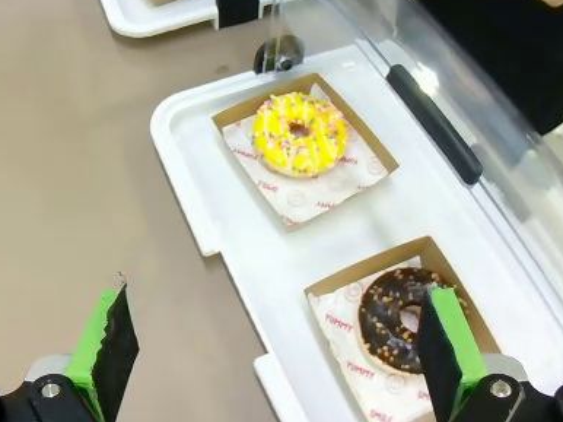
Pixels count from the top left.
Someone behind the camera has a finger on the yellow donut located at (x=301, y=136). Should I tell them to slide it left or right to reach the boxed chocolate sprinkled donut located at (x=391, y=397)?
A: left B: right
B
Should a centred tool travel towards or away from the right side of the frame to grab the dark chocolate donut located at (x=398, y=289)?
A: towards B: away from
A
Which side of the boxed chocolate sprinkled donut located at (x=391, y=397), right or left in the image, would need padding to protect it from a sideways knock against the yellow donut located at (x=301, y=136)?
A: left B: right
A
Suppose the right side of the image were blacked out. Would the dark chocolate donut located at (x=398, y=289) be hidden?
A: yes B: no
A
